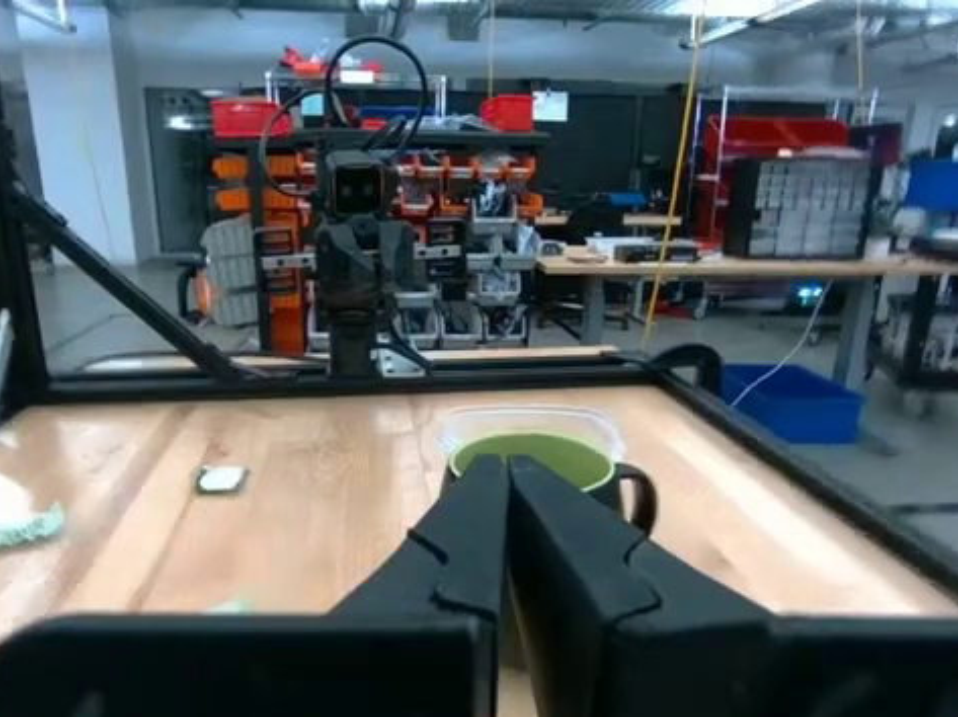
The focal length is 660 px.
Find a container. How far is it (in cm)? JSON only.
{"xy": [507, 110], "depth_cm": 230.9}
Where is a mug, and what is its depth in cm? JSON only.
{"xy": [580, 464], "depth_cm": 35.3}
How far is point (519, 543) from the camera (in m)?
0.089
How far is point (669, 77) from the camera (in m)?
4.880
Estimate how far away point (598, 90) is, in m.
4.542
